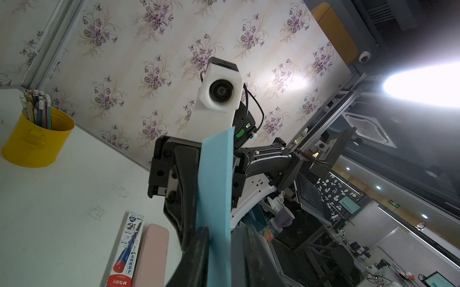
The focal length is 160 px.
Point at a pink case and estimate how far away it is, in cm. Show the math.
Location: (151, 265)
Opposite edges: (138, 254), (166, 257)
Size in pixels = √((166 - 138)² + (257 - 254)²) = 28 px
Actual size ≈ 7.1 cm
Depth = focal length · actual size / size in pixels = 160 · 7.1 / 28 = 40.6 cm
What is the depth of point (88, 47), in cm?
62.1
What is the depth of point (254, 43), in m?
0.725
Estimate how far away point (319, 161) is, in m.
0.673
